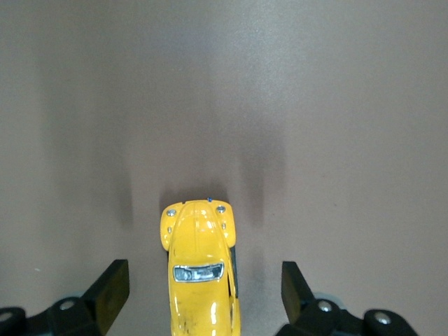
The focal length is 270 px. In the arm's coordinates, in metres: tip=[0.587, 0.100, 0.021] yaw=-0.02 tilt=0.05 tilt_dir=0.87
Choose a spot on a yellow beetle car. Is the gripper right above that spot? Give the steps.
Yellow beetle car: at (198, 234)
Going straight down, the gripper lands at: (207, 267)
Gap right in the picture ≈ -0.005 m
Gap up in the picture ≈ 0.022 m
Picture right, in the arm's axes = (cos(yaw), sin(yaw)) = (cos(-0.02), sin(-0.02)) = (1.000, -0.020)
Picture up, in the arm's axes = (-sin(yaw), cos(yaw)) = (0.020, 1.000)
Move = gap right × picture right + gap up × picture up = -0.005 × (1.000, -0.020) + 0.022 × (0.020, 1.000) = (-0.005, 0.022) m
Goal = tip + move = (0.587, 0.100) + (-0.005, 0.022) = (0.582, 0.122) m
Distance to move = √((-0.005)² + 0.022²) = 0.023 m
Lined up (within 0.02 m)? 0.023 ≥ 0.02, so no
